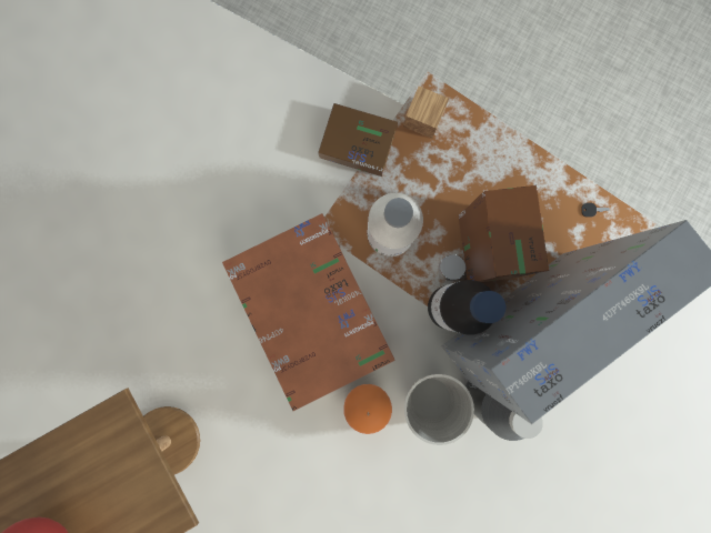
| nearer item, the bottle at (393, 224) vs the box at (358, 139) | The bottle. |
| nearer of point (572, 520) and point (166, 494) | Point (166, 494). |
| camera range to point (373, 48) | 1.43 metres. |
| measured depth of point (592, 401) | 0.73 metres. |
